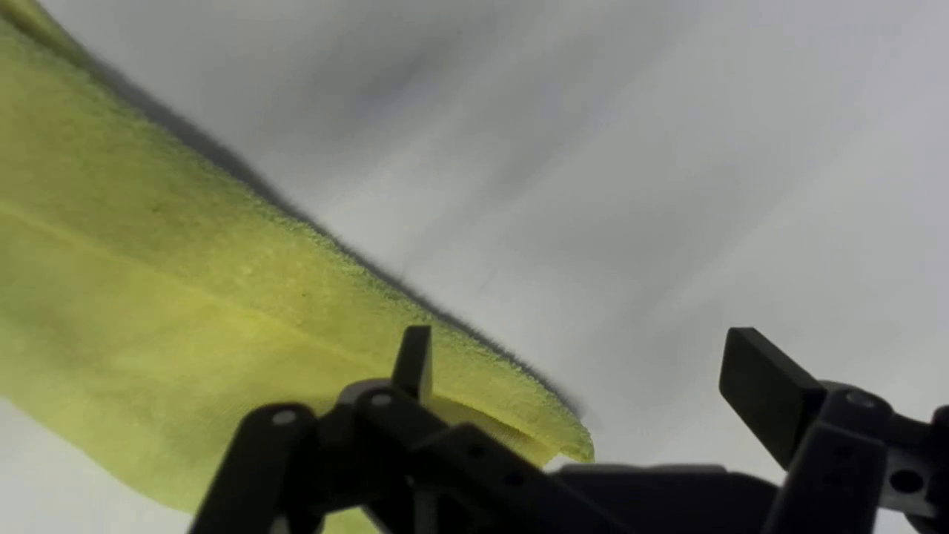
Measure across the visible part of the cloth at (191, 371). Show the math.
True span: about 15.3 cm
Endpoints: (114, 476), (304, 220)
Span in the image = sqrt((304 - 114)^2 + (476 - 220)^2) = 319 px
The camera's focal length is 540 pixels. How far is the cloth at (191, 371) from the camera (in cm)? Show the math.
Distance = focal length * true span / span in the image = 540 * 15.3 / 319 = 25.9 cm
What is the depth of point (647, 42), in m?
0.255
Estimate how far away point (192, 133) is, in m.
0.226
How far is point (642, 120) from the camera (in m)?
0.266
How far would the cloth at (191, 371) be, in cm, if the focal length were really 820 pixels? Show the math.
Distance = focal length * true span / span in the image = 820 * 15.3 / 319 = 39.3 cm
